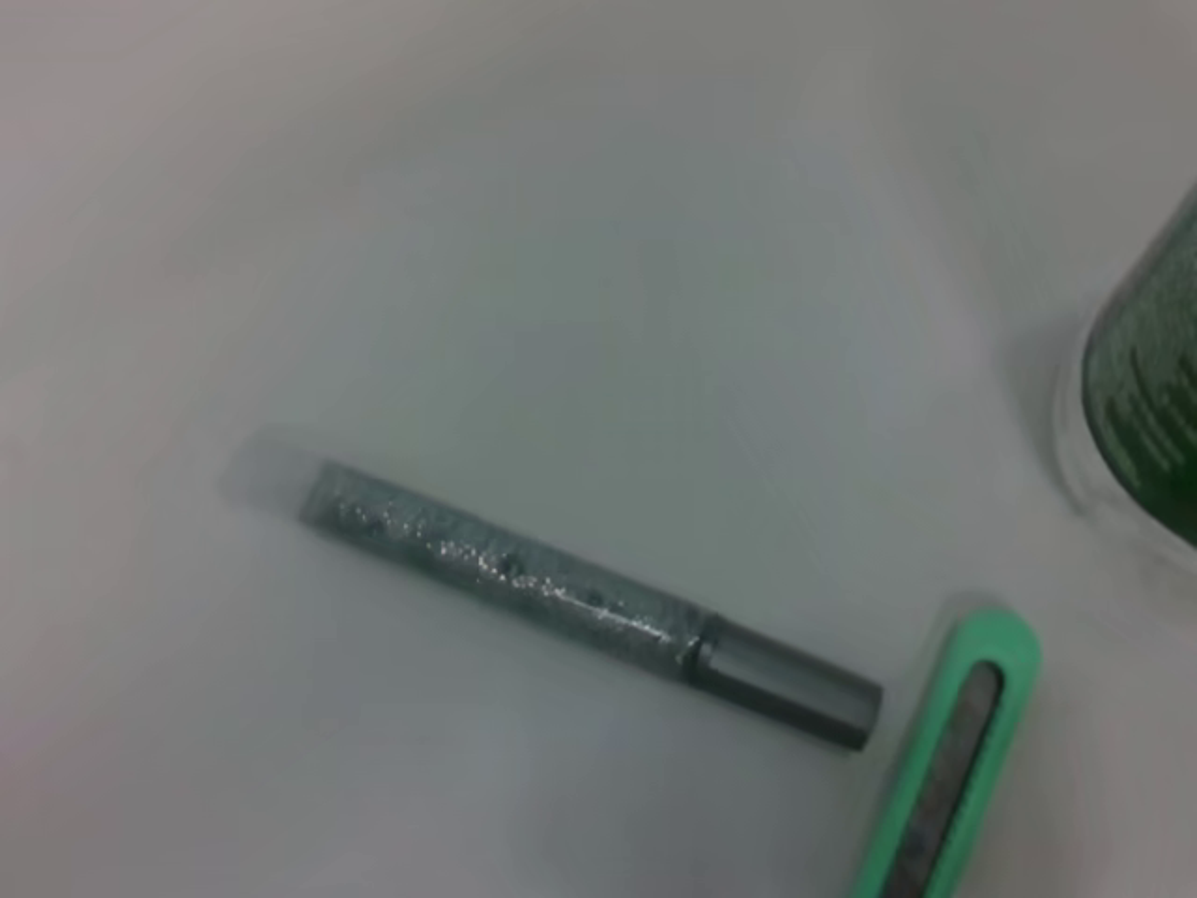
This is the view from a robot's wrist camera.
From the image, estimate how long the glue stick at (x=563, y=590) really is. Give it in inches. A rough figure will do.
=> 5in
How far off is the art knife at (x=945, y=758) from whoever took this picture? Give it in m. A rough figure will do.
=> 0.20m
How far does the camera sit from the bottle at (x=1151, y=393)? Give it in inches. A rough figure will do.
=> 7in
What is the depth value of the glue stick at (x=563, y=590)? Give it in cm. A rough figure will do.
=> 21cm
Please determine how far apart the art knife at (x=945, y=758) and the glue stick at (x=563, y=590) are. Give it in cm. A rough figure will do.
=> 7cm
